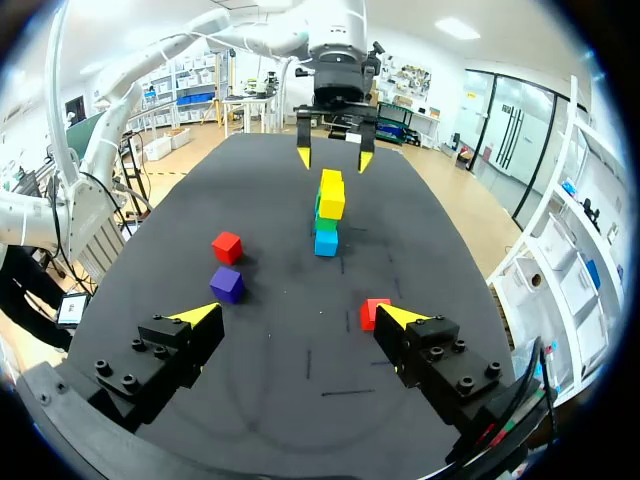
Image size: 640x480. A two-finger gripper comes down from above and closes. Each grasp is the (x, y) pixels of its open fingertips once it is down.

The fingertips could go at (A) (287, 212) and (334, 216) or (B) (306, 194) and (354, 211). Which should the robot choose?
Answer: B

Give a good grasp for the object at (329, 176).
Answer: [[313, 198], [346, 202]]

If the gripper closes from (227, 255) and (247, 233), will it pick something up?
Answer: No

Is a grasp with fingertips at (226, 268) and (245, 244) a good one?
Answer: Yes

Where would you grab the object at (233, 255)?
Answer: [[210, 247], [236, 267]]

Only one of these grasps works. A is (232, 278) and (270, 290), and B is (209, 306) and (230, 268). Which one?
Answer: B

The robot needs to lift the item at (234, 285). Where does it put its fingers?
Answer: [[216, 314], [240, 268]]

